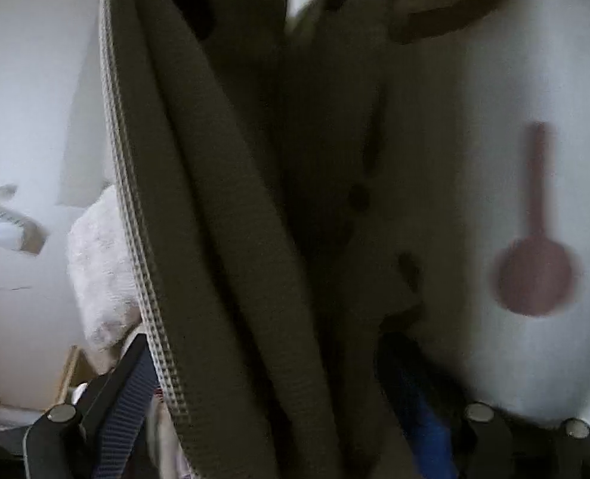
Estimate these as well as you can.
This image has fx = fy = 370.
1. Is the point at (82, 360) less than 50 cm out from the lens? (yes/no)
no
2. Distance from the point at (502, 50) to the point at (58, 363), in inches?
approx. 61.9 in
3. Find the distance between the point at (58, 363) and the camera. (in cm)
approx. 117.4 cm
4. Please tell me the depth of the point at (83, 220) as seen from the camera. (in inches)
approx. 31.9 in
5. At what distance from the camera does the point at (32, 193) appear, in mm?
approx. 1088 mm
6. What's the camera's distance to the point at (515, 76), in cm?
approx. 7.5 cm
